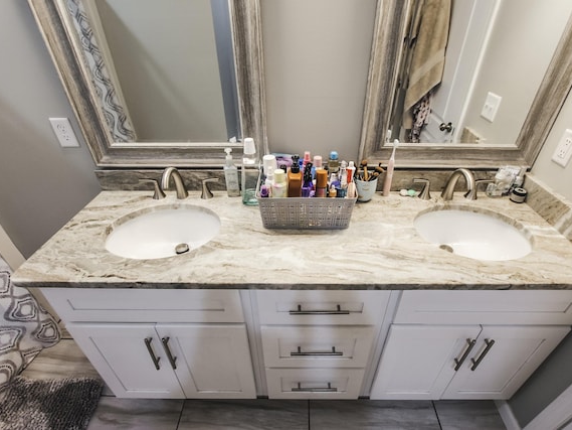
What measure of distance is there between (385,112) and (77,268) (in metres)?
1.10

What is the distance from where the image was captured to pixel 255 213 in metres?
1.03

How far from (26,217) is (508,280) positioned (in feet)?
6.20

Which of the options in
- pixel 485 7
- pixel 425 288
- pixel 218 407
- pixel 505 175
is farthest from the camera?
pixel 218 407

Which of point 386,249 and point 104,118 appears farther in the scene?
point 104,118

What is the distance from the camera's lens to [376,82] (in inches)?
37.0

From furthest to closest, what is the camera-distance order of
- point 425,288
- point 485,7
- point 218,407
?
1. point 218,407
2. point 485,7
3. point 425,288

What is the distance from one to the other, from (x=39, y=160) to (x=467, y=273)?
5.31ft

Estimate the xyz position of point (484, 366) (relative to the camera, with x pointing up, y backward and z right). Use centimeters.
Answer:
(-54, -95, 72)

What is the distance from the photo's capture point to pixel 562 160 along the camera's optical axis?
897 millimetres

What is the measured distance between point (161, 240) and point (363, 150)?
0.87 metres

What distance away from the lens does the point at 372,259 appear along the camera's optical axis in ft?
2.65

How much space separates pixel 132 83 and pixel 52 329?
1344mm

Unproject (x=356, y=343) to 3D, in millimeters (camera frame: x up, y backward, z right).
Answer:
(-431, -911, 239)

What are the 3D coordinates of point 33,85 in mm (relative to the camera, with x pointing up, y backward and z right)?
(466, -1036, -902)

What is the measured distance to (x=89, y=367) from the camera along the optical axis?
1402 mm

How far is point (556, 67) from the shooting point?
0.88 meters

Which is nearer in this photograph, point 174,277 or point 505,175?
point 174,277

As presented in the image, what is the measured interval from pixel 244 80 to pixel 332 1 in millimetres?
373

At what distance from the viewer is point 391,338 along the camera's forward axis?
89 centimetres

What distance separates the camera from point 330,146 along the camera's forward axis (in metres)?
1.10

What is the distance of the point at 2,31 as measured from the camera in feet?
3.12
